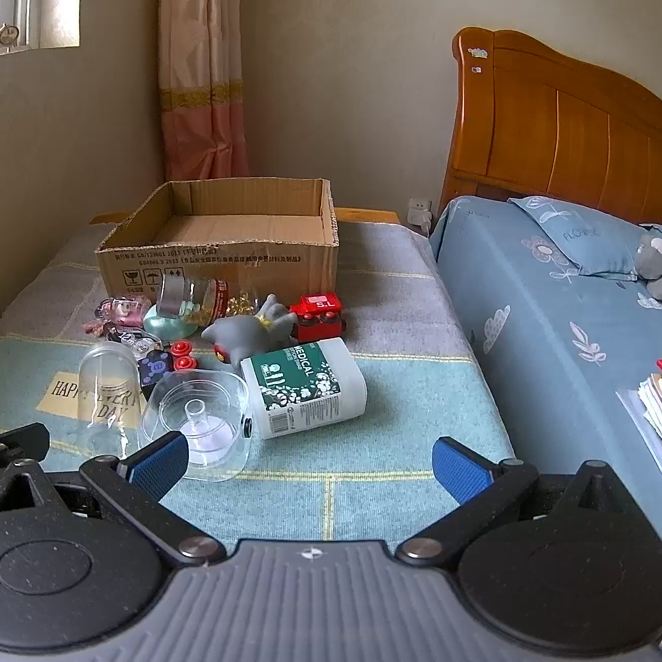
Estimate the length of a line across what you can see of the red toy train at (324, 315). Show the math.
True span ≈ 4.3 cm
Edge pixels: (297, 320), (342, 313)
Span in the image = sqrt((342 - 297)^2 + (320 - 313)^2) = 46 px
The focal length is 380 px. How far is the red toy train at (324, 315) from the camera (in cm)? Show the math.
Distance = focal length * true span / span in the image = 380 * 4.3 / 46 = 35.5 cm
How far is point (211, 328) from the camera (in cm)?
32.0
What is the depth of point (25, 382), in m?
0.308
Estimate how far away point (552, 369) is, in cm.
56.4
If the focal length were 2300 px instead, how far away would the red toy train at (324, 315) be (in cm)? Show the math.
Distance = focal length * true span / span in the image = 2300 * 4.3 / 46 = 215.0 cm
